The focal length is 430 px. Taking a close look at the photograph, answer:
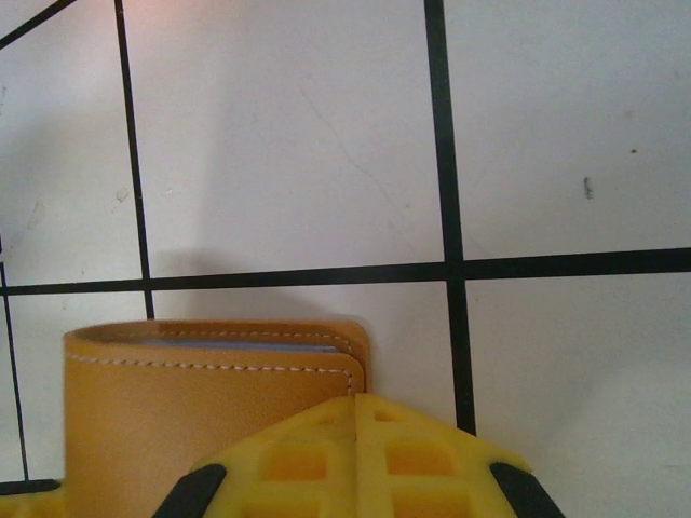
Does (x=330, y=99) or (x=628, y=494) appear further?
(x=330, y=99)

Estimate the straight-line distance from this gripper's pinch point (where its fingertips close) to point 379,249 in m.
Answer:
0.038

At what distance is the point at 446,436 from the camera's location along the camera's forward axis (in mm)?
71

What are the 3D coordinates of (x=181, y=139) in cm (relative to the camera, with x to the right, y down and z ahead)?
(-4.7, -3.6, 12.3)

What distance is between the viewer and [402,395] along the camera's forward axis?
9.5 cm

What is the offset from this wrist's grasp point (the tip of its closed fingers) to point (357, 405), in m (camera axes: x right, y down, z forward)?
(0.000, -0.006, -0.009)

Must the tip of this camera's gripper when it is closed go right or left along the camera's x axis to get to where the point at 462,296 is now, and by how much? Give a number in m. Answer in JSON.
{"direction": "right", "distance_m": 0.022}

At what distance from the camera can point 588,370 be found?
76mm

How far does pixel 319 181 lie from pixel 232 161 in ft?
0.094

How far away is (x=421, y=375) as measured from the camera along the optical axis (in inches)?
3.63

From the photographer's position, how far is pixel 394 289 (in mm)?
94

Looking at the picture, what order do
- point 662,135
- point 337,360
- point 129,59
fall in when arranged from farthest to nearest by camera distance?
1. point 129,59
2. point 337,360
3. point 662,135

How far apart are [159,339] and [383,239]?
0.065 meters

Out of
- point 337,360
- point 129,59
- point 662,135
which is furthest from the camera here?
point 129,59

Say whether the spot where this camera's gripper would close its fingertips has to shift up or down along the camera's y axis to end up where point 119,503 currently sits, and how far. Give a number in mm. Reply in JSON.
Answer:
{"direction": "down", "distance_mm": 23}

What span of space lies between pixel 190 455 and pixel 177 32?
0.113 meters

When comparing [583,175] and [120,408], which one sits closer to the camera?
[583,175]

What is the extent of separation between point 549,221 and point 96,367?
103mm

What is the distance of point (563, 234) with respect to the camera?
0.077 meters

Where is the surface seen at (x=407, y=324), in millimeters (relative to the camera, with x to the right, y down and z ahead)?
(14, 13, 93)

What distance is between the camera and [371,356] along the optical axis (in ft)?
0.321

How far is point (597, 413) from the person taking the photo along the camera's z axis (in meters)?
0.076

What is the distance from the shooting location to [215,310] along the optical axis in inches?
4.80

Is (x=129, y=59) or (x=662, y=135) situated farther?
(x=129, y=59)

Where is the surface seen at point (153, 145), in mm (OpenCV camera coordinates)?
(-59, -36, 130)

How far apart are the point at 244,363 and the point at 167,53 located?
9.3 centimetres
